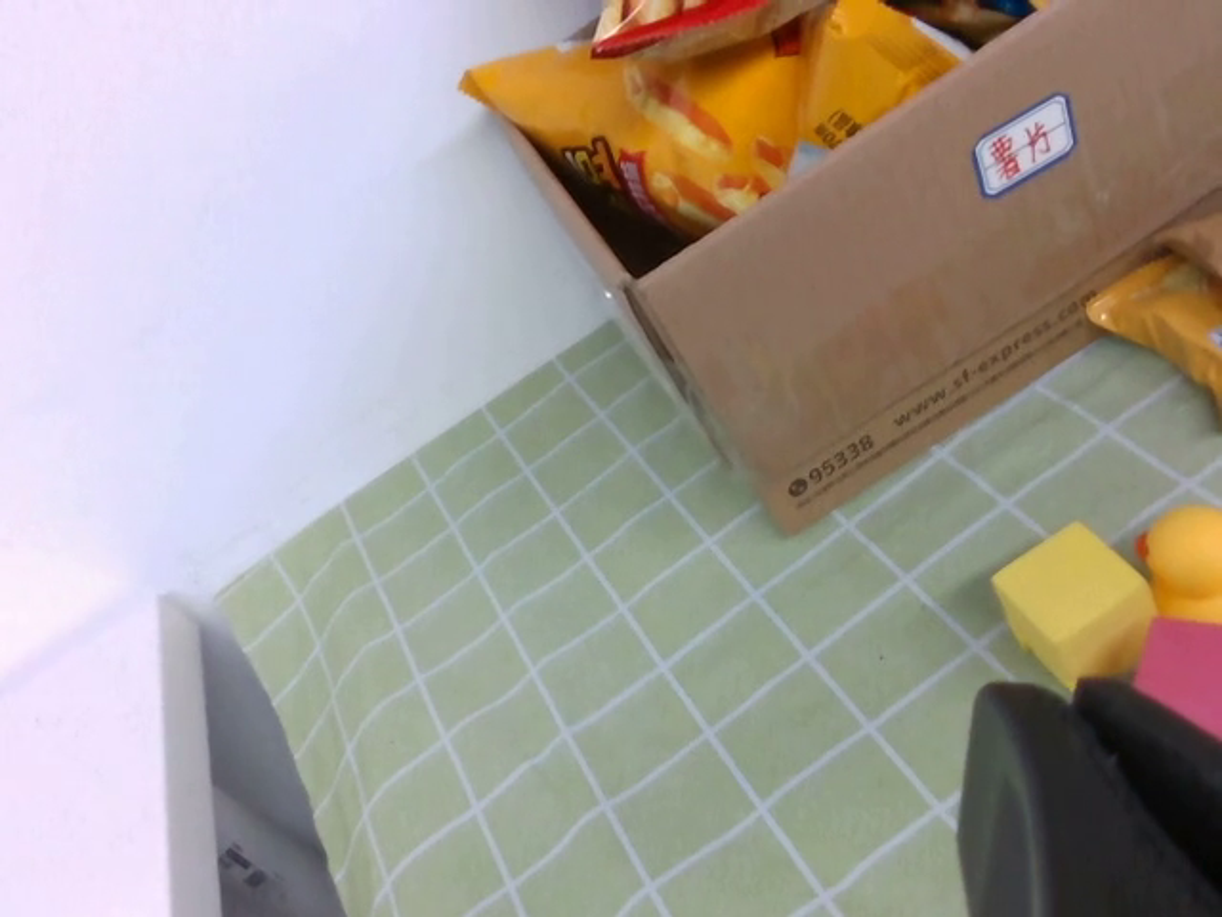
### For a two-finger grasp, how wide is the yellow cube?
Approx. 4.5 centimeters

### Could you figure out which of the yellow pack near (1165, 306) and the pink block is farther away?
The yellow pack

### Give the depth of the yellow cube relative to the camera.
Approx. 37.5 centimeters

